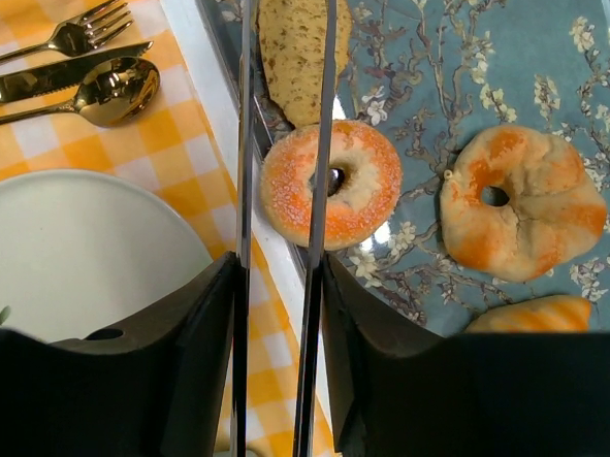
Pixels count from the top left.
To group a napkin with the plate at (68,240), which side of the photo, left or right, should it be placed on?
(a) right
(b) left
(b)

Would cropping away the left half of this picture keep the part of the plate at (68,240) in view?
(a) yes
(b) no
(b)

